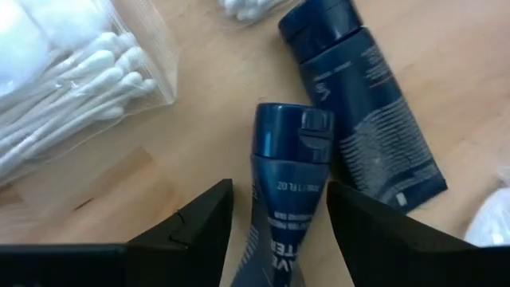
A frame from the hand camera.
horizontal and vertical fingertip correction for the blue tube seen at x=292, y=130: Right: 2 mm / up: 31 mm
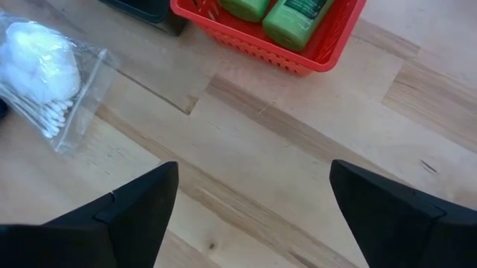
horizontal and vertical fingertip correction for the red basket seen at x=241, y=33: Left: 8 mm / up: 60 mm
